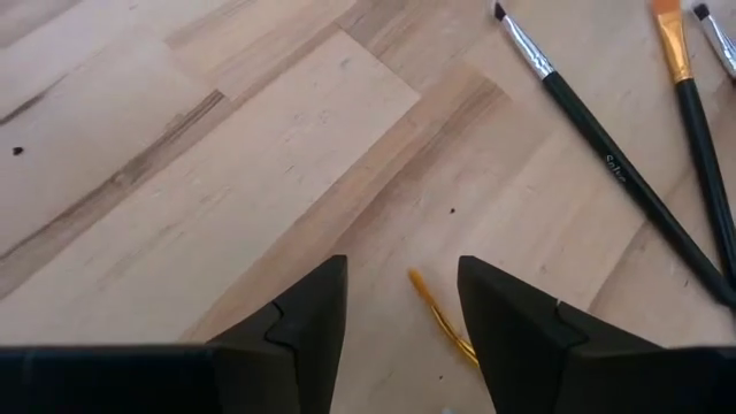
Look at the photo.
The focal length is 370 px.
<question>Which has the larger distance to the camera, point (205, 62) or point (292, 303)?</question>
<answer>point (205, 62)</answer>
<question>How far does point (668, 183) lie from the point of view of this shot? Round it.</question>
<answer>approx. 15 centimeters</answer>
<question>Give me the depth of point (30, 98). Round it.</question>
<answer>approx. 12 centimeters</answer>
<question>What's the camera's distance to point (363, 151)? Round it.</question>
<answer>approx. 13 centimeters</answer>
